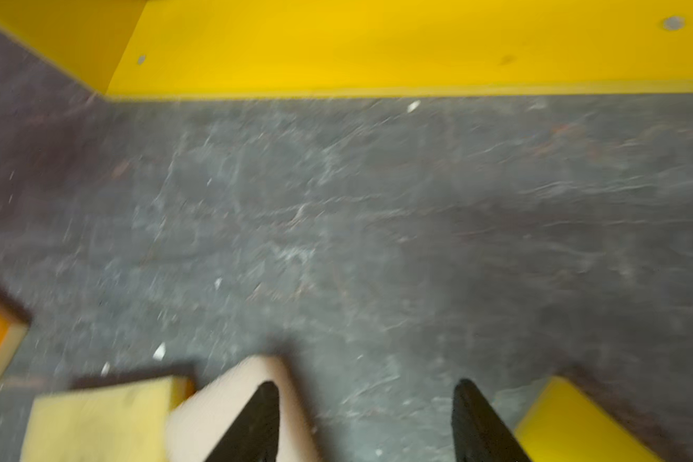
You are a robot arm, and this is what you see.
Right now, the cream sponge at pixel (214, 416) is 14 cm from the gripper tips.
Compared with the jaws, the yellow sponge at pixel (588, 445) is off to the right.
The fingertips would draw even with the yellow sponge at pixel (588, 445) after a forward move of 2 cm.
